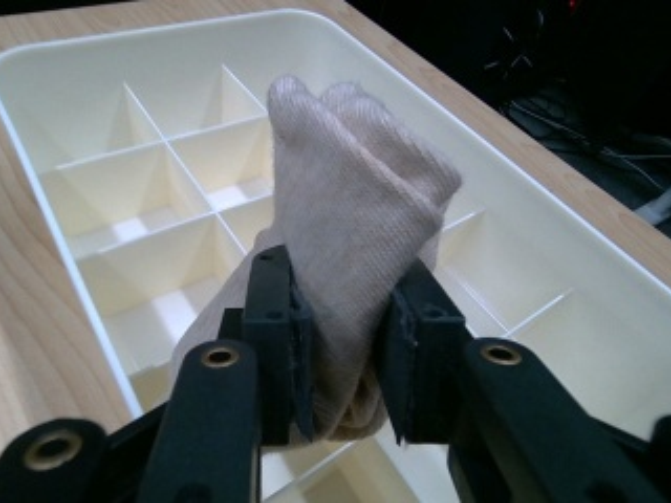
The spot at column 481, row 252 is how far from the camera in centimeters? 25.5 centimeters
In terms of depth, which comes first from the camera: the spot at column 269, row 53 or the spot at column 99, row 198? the spot at column 99, row 198
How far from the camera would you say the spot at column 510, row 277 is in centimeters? 24.7 centimeters
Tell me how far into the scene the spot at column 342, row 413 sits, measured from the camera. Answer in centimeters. 9.1 centimeters
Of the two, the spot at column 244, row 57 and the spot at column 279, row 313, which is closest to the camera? the spot at column 279, row 313
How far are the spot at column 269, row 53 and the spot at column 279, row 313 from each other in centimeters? 26.6 centimeters
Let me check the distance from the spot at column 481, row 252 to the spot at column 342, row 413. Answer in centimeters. 18.4 centimeters
